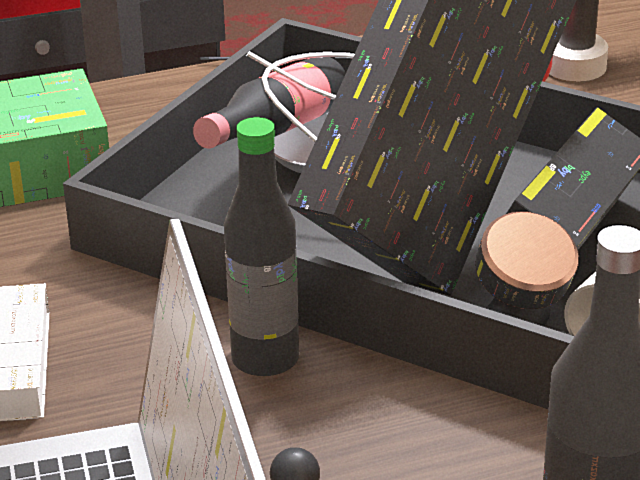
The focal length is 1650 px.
The distance between the lens and the can at column 526, row 260 is 1.41 m.
The z-distance from the camera to the spot at column 31, row 300 is 1.47 m.
The camera sees the bottle at column 261, row 260 at a depth of 1.36 m.
As the crow flies, the bottle at column 261, row 260 to the can at column 526, row 260 is 0.23 m.
Between the spot at column 548, row 347 and the spot at column 170, row 412, the distance is 0.32 m.
